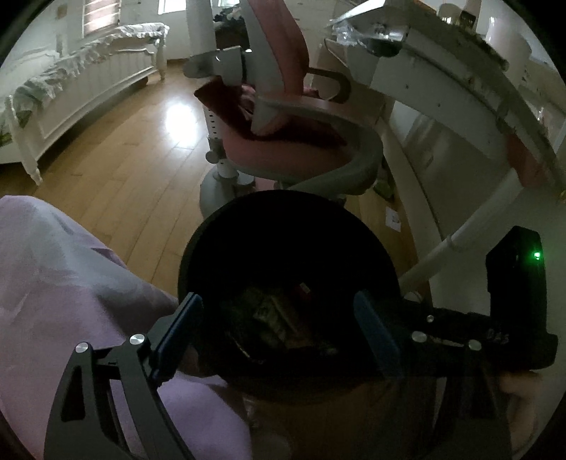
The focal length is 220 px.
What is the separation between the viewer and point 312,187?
432 millimetres

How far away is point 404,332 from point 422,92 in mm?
338

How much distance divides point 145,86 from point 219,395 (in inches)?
105.52

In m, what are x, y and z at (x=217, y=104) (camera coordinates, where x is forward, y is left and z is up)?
(0.406, 0.135, 0.296)

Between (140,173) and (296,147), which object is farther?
(140,173)

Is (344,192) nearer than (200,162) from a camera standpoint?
Yes

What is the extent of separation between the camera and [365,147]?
346mm

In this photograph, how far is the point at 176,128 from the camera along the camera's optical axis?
1188mm

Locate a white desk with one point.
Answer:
[459, 88]

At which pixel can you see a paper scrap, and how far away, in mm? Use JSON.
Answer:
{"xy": [392, 219], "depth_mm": 1024}

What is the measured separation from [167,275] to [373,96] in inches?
42.60

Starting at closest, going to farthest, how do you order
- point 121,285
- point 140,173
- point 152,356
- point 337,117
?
point 152,356, point 121,285, point 337,117, point 140,173

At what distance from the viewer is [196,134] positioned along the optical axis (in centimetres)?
116.5

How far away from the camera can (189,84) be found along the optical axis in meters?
1.692

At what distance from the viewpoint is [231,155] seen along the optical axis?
0.511 meters

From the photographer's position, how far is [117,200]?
81.5cm

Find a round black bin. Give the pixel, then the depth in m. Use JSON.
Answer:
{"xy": [283, 201], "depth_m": 0.328}

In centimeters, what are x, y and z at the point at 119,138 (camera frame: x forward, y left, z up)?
(105.9, 105.8, 66.0)

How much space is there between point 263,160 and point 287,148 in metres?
0.061

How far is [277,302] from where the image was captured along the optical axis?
44.6 centimetres

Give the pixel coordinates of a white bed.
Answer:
(71, 88)
